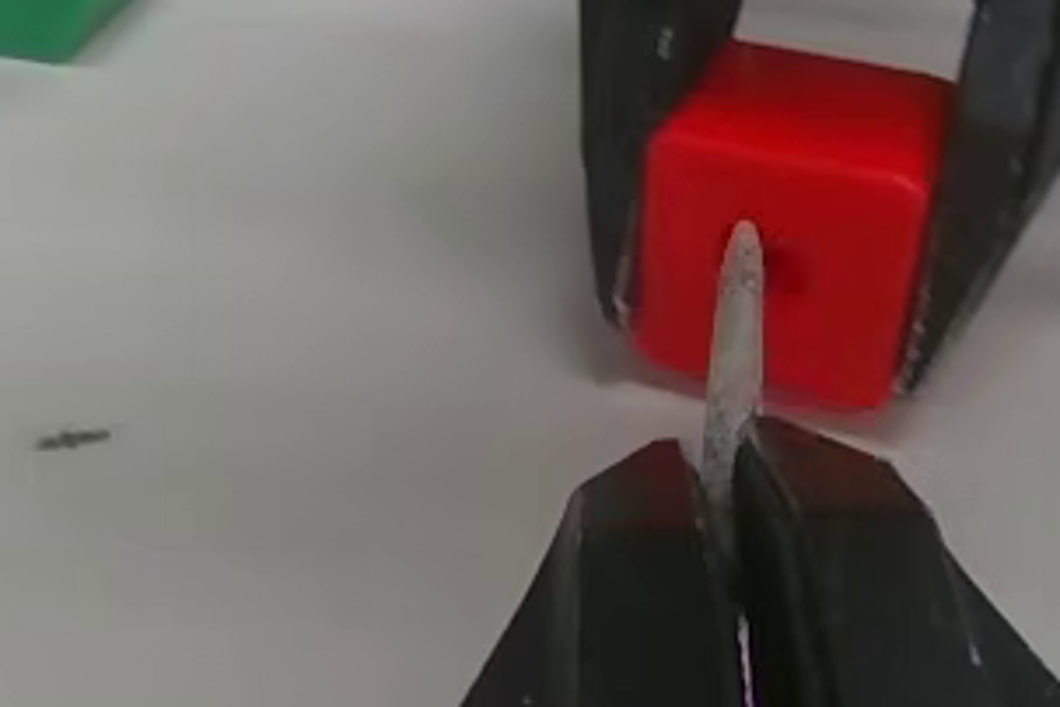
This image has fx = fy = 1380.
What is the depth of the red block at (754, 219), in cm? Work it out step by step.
Physical size ≈ 3.0 cm
Edges: (641, 198), (926, 251)
Size in pixels = √((926 − 641)² + (251 − 198)²) = 290 px
Distance = focal length × physical size ÷ size in pixels = 1380 × 3.0 ÷ 290 = 14.3 cm
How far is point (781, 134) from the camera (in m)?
0.144
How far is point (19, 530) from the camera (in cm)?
14.0
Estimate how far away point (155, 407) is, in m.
0.154
